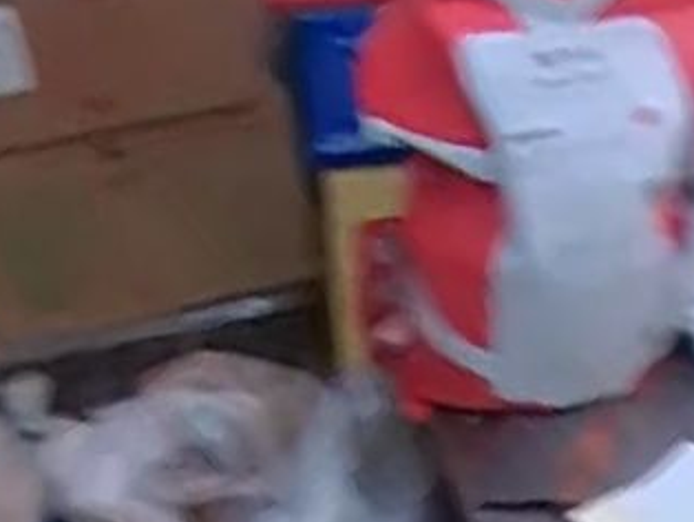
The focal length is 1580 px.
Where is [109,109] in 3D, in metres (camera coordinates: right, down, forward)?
(-0.189, -0.121, 1.255)

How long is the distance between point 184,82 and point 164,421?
0.909ft

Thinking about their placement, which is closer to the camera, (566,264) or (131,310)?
(566,264)

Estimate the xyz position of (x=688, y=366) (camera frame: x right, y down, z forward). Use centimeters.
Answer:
(25.9, 8.0, 120.3)

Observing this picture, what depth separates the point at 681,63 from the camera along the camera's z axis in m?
1.14

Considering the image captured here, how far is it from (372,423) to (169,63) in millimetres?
331

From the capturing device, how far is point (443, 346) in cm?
118.9

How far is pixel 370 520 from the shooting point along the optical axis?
1230 mm

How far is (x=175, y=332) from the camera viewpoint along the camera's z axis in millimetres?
1284

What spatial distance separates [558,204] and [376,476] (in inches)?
10.88

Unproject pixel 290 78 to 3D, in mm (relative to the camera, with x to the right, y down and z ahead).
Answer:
(-46, -148, 1272)

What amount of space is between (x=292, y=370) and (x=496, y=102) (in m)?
0.33

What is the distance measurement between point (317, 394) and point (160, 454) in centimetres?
13.1

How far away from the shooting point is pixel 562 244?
3.677 feet

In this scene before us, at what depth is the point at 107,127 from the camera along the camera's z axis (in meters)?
1.25

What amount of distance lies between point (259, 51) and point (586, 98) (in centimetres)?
32.0

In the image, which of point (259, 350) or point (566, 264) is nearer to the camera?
point (566, 264)

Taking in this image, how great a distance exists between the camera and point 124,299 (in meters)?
1.28

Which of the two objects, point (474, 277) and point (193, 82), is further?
point (193, 82)

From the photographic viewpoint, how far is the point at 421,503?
1240 millimetres

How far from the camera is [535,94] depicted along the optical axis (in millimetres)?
1076
